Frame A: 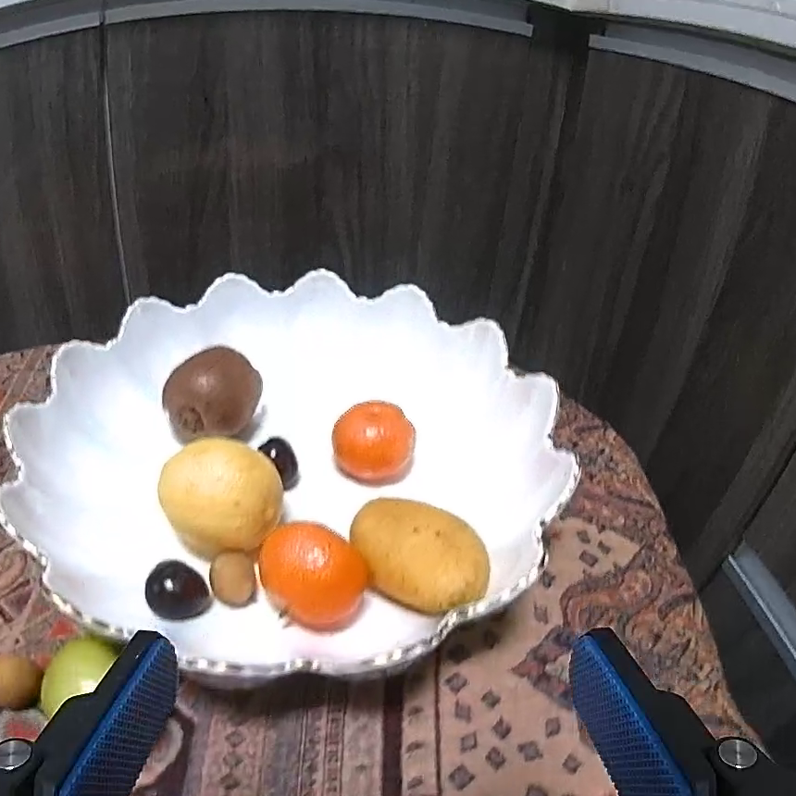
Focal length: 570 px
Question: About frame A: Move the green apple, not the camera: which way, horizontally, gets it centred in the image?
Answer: right

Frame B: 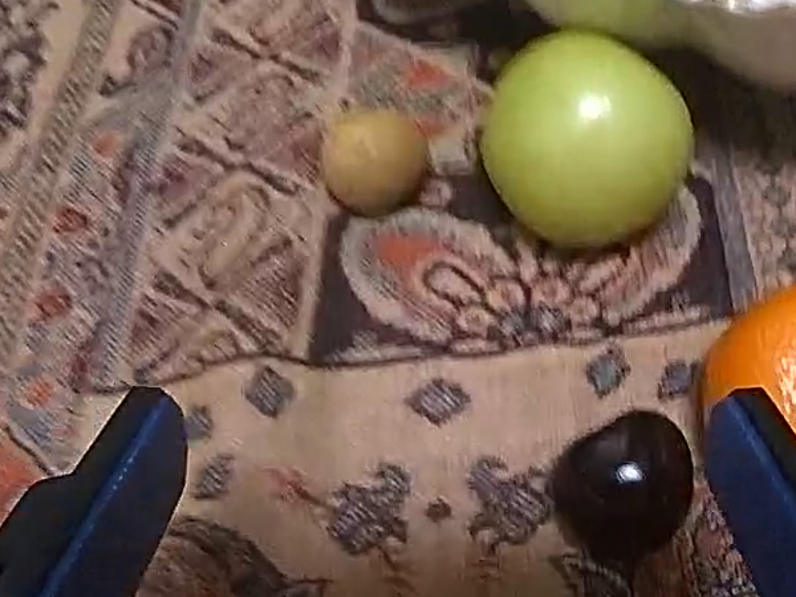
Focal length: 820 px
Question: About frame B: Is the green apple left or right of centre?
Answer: right

